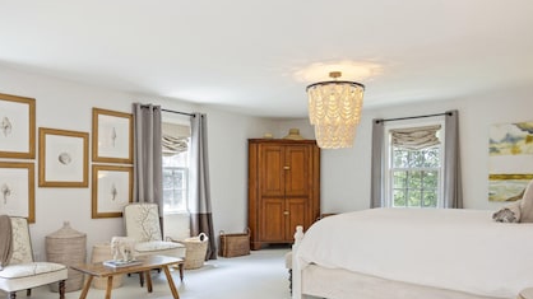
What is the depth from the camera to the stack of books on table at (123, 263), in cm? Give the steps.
Edges: (102, 264), (140, 263)
True span across the view ≈ 35.0 cm
Span in the image = √((140 - 102)² + (264 - 263)²) = 38 px
Focal length ≈ 440 px
Distance = focal length · true span / span in the image = 440 · 35.0 / 38 = 405.3 cm
